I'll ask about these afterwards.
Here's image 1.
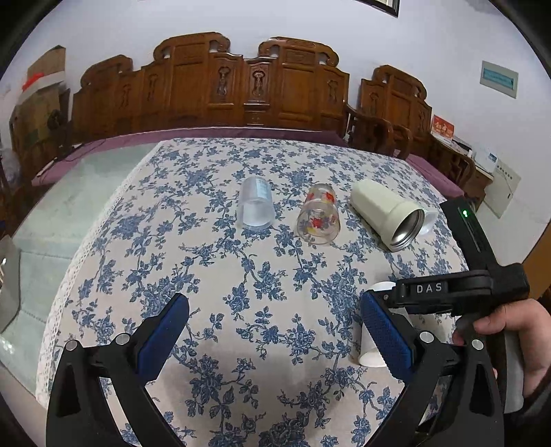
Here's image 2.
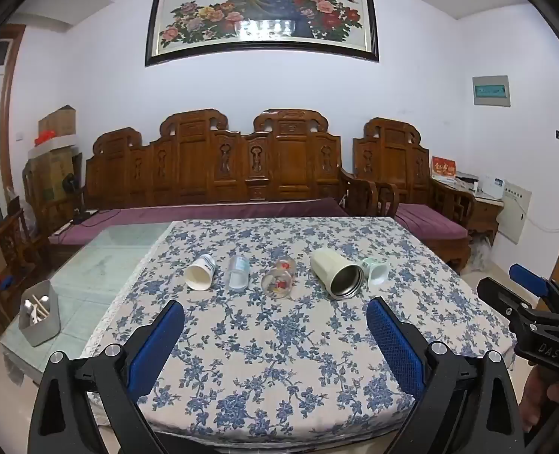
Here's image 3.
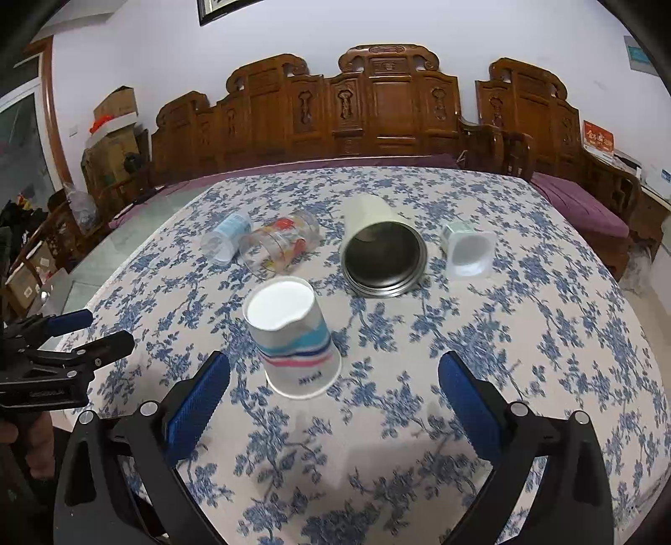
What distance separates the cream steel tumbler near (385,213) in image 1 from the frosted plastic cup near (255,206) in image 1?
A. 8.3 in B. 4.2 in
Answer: A
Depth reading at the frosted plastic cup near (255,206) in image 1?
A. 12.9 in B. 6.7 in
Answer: A
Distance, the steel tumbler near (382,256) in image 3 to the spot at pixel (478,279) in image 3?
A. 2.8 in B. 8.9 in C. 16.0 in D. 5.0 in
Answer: D
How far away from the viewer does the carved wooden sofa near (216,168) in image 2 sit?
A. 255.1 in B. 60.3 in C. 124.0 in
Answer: B
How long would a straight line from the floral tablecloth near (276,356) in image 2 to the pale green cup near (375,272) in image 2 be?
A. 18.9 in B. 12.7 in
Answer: B
